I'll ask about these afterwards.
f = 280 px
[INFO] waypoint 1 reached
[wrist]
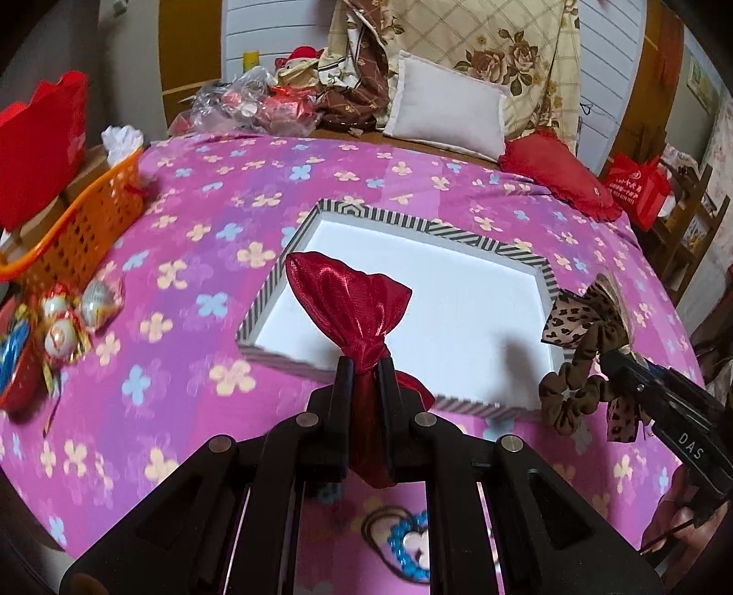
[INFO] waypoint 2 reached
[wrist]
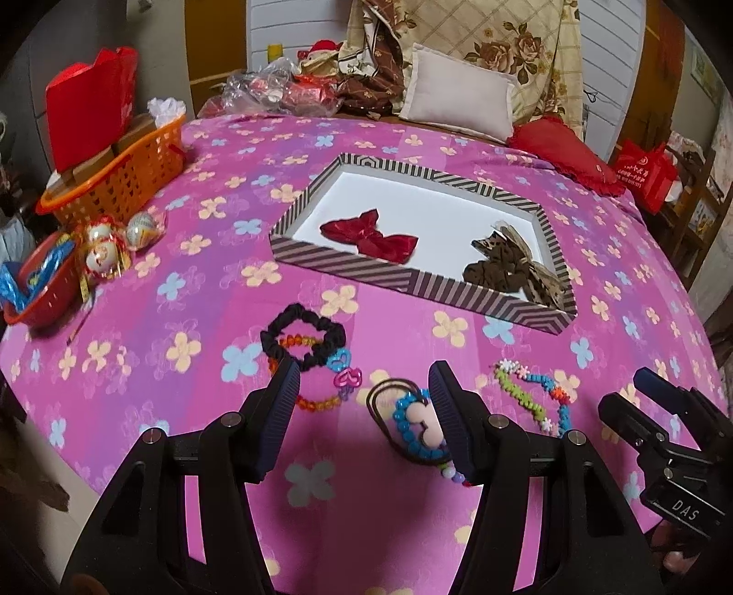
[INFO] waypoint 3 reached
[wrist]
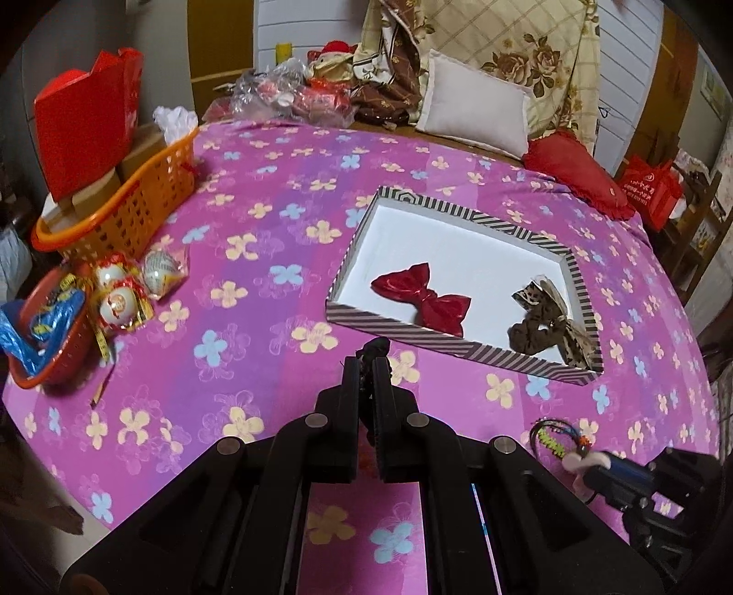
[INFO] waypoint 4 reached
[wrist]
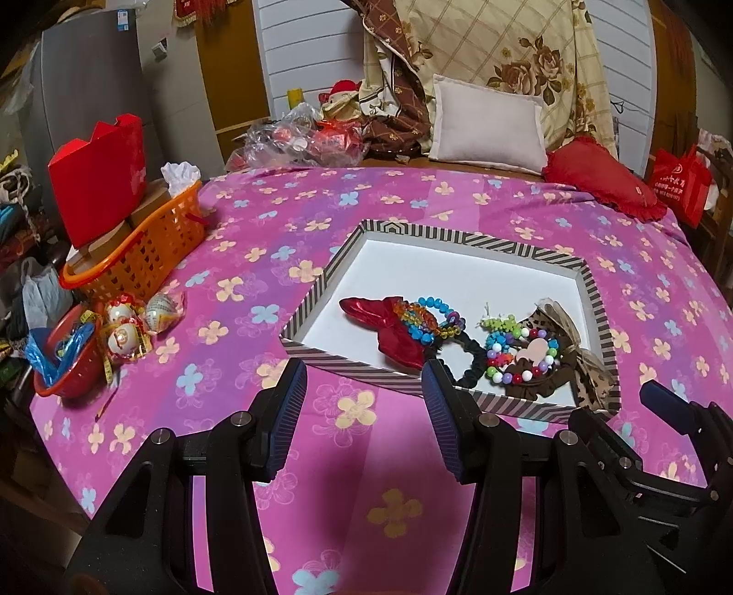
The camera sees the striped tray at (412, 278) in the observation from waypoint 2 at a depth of 10 in.
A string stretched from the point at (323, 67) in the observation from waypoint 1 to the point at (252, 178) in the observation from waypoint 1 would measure 23 in.
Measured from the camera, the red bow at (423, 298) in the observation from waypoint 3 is 11 in away.
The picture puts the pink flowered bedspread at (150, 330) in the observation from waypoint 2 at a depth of 9 in.
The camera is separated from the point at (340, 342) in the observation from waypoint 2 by 9 in.
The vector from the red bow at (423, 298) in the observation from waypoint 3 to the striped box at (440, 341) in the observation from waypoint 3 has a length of 2 in.
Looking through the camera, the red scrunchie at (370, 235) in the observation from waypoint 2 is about 11 in away.
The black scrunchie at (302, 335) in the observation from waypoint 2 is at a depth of 9 in.
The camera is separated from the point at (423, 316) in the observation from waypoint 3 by 11 in.
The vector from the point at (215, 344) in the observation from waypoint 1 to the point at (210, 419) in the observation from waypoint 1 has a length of 3 in.
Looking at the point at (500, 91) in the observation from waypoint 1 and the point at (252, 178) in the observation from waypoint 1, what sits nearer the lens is the point at (252, 178) in the observation from waypoint 1.
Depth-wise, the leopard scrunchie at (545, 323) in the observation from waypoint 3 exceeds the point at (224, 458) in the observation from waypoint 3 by 9 in.
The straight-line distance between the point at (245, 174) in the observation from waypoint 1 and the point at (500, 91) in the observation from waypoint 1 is 37 in.
